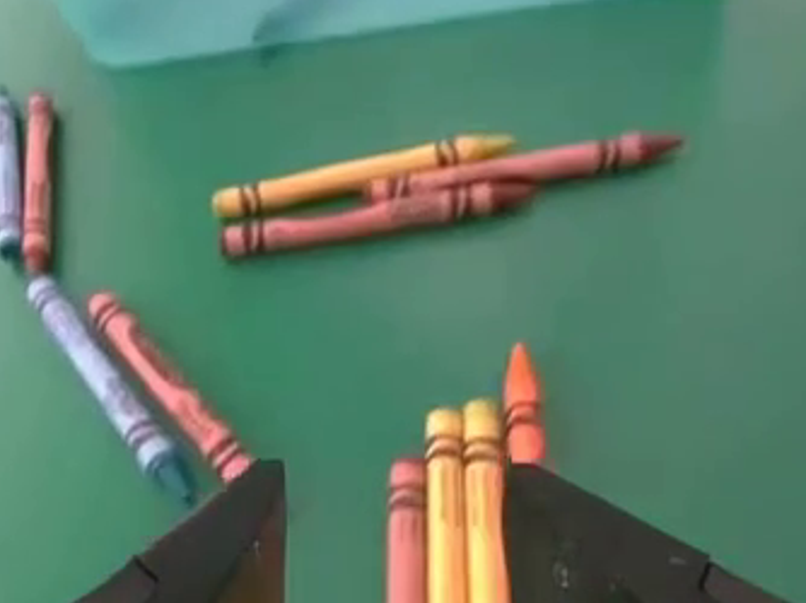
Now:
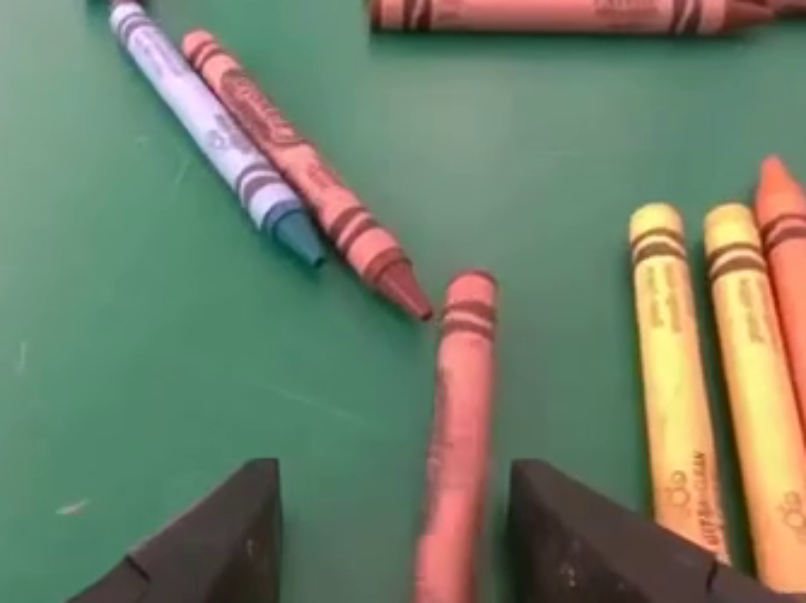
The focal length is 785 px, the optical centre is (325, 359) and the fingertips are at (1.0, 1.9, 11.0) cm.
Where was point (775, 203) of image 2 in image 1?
[513, 392]
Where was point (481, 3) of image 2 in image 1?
[302, 227]
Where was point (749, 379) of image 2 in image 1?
[476, 563]
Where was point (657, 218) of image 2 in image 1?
[441, 423]
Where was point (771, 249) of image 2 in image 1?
[506, 436]
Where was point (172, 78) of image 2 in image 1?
[75, 349]
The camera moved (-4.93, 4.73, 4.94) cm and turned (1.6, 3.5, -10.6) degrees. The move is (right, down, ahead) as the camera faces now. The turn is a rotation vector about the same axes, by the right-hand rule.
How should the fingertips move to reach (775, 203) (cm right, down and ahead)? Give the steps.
Match in image 1: (513, 392)
Lens distortion: small
Corrected for the turn = (513, 392) rotated by (-1.6, -3.5, 10.6) degrees = (452, 443)
Disparity in x = 452 - 775 = -323 px
Pixels from centre = 452 - 325 = 127 px
Depth = (focal length * move right - pixels from centre * move ahead) / disparity = (785 * (-4.93) - 127 * 4.94) / (-323) = (-3870.05 - 627.38) / (-323) = -4497.43 / (-323) = 13.9 cm
Right of the camera = (x - centre x) * depth / focal length = (775 - 325) * 13.9 / 785 = 8.0 cm
Down from the camera = (y - centre y) * depth / focal length = (203 - 359) * 13.9 / 785 = -2.8 cm
Offset = (right, down, depth) - fingertips = (8.0, -2.8, 13.9) - (1.0, 1.9, 11.0) = (7.0, -4.7, 2.9) cm
Would the fingertips close on that exact spot? no
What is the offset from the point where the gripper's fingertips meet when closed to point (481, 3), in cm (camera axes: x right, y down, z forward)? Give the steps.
Match in image 1: (302, 227)
Lens distortion: small
Corrected for the turn = (302, 227) rotated by (-1.6, -3.5, 10.6) degrees = (277, 243)
Disparity in y = 243 - 3 = 240 px
Pixels from centre = 243 - 359 = -116 px
Depth = (focal length * move down - pixels from centre * move ahead) / disparity = (785 * 4.73 - (-116) * 4.94) / 240 = (3713.05 - (-573.04)) / 240 = 4286.09 / 240 = 17.9 cm
Right of the camera = (x - centre x) * depth / focal length = (481 - 325) * 17.9 / 785 = 3.6 cm
Down from the camera = (y - centre y) * depth / focal length = (3 - 359) * 17.9 / 785 = -8.1 cm
Offset = (right, down, depth) - fingertips = (3.6, -8.1, 17.9) - (1.0, 1.9, 11.0) = (2.6, -10.0, 6.9) cm
Would the fingertips close on that exact spot? no
